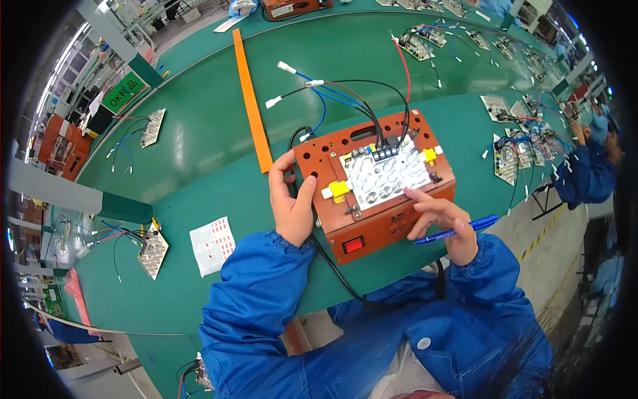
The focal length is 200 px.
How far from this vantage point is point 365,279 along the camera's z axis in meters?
0.358

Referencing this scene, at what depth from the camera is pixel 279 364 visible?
23.4cm

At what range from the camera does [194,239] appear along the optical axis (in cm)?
38.3

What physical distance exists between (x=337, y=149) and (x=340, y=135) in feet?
0.107

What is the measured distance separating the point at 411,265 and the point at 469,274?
13.0 centimetres

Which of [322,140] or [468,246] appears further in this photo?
[322,140]

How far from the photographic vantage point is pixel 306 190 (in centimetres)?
29.9

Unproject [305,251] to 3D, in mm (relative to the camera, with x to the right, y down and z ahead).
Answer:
(-23, 76, 319)

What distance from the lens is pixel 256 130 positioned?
40.5cm

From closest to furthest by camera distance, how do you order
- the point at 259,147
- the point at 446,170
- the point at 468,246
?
the point at 468,246 < the point at 446,170 < the point at 259,147

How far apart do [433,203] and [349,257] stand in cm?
16.7

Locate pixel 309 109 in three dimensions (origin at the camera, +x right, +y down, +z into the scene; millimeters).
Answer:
(-24, -211, 422)

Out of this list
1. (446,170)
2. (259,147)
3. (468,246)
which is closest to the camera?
(468,246)

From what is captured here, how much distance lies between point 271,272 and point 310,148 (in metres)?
0.204

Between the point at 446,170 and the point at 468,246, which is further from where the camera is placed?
the point at 446,170

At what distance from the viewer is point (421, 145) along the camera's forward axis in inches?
12.45

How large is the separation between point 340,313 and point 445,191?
0.425 m

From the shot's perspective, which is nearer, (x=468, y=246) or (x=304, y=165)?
(x=468, y=246)

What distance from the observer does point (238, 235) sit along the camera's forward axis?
383 mm

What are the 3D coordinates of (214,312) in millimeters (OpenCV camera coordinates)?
(-179, 183, 276)

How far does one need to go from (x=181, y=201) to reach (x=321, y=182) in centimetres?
34.5

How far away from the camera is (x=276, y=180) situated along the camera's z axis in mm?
309

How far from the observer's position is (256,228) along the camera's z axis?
386mm
